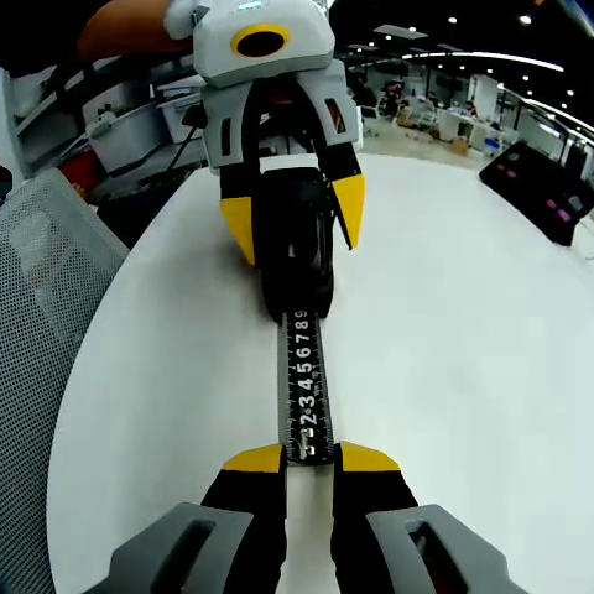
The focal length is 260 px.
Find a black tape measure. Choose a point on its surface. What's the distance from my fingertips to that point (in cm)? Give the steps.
Where the fingertips would meet: at (318, 435), depth ≈ 12.5 cm
Black tape measure: at (306, 423), depth ≈ 12.3 cm
Ahead = object depth - fingertip depth = 12.3 - 12.5 = -0.2 cm
Right of the fingertips ≈ -0.6 cm
Down from the fingertips ≈ -0.8 cm
Total distance = √(ahead² + right² + down²) = √((-0.2)² + (-0.6)² + (-0.8)²) = 1.0 cm
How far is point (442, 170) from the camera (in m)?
0.39
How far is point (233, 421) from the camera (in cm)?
13.5
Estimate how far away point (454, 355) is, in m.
0.16
